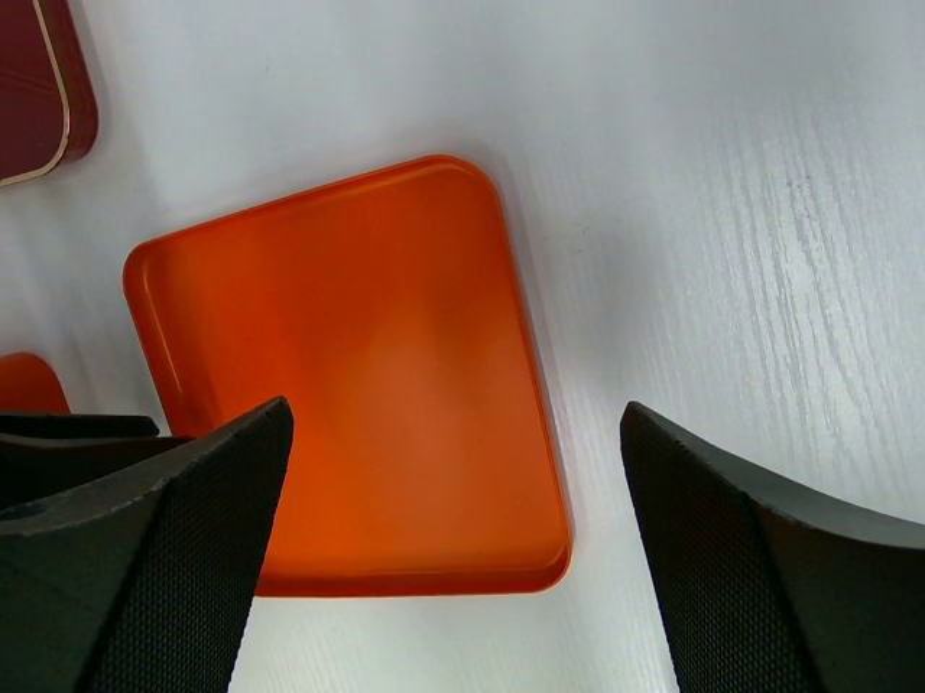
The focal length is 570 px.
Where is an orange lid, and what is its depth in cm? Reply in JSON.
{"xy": [357, 296], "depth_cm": 24.2}
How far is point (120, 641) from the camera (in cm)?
7.6
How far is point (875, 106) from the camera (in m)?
0.176
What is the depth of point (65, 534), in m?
0.065
